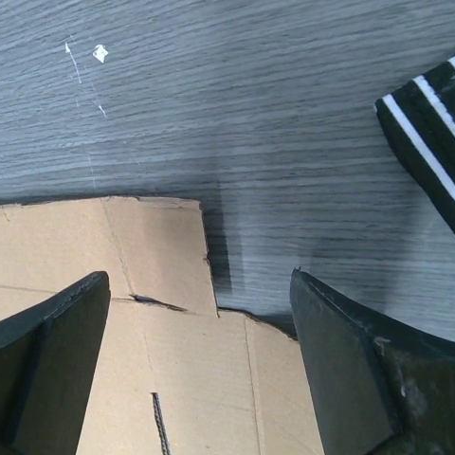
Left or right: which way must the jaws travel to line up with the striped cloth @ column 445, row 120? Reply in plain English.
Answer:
Easy: right.
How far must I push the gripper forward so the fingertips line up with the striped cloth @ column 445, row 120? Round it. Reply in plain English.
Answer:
1 cm from the fingertips.
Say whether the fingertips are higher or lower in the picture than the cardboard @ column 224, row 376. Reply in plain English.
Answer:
The fingertips are higher in the picture.
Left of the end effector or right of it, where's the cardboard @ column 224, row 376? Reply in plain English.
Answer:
My answer: right.
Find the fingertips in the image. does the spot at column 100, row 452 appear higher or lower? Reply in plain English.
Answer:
In the image, the spot at column 100, row 452 appears lower than the fingertips.
